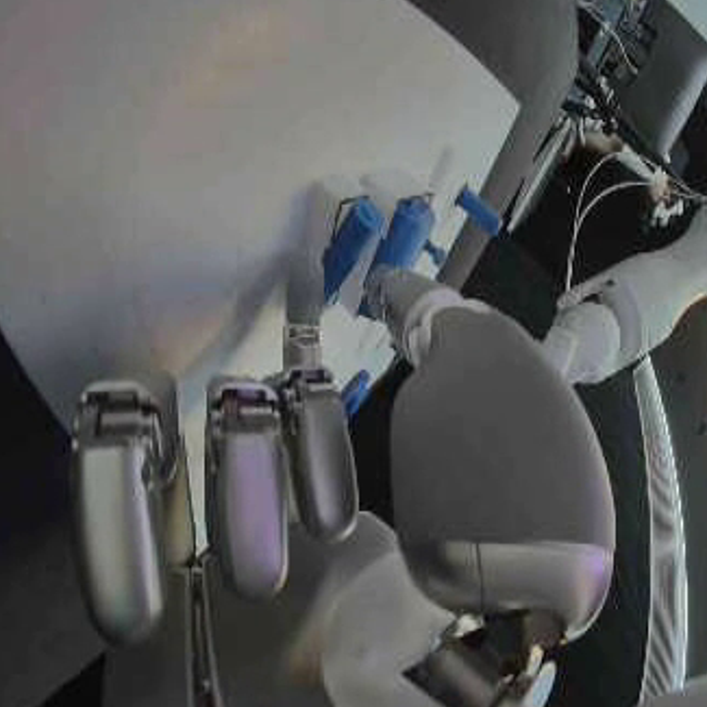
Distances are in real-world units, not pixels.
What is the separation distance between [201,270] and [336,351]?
15.5 centimetres

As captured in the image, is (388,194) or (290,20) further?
(388,194)

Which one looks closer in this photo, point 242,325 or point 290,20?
point 290,20

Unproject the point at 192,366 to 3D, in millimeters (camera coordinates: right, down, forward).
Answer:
(-68, 5, 113)

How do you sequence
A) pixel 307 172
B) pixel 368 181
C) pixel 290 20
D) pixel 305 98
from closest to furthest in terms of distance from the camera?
pixel 290 20 → pixel 305 98 → pixel 307 172 → pixel 368 181

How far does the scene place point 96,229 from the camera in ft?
0.18

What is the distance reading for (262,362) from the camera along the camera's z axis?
157 millimetres

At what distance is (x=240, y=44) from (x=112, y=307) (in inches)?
2.71

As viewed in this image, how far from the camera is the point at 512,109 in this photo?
0.23 meters

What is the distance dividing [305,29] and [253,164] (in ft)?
0.12

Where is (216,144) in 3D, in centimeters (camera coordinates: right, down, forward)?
(-3.8, -4.7, 6.8)

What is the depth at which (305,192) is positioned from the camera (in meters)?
0.11

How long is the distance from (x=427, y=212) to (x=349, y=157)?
5.0 cm

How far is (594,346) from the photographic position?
0.29m

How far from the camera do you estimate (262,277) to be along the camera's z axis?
0.386ft

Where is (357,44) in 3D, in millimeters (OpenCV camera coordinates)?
(2, -85, 79)

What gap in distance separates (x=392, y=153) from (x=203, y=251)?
0.10 meters

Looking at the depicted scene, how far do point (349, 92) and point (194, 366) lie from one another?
0.11 metres

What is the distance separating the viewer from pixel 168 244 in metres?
0.07

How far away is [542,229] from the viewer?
191.4cm

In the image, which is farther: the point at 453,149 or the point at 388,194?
the point at 453,149

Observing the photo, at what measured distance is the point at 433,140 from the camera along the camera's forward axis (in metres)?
0.15

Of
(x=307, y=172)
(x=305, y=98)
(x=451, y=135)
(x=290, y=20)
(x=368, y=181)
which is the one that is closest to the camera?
(x=290, y=20)
